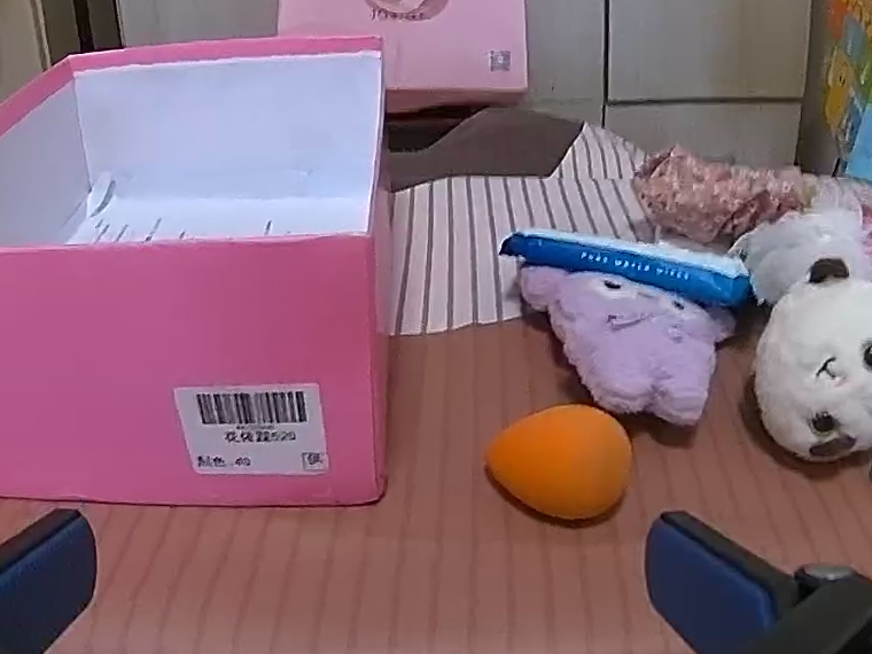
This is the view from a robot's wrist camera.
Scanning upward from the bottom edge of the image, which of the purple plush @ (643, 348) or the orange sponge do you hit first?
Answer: the orange sponge
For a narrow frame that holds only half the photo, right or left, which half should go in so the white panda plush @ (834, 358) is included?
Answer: right
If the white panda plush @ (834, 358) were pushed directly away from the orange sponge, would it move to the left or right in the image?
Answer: right
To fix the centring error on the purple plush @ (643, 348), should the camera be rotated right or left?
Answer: right
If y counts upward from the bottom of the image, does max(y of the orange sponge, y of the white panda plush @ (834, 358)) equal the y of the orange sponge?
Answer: no
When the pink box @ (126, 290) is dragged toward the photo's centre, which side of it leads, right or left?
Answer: right
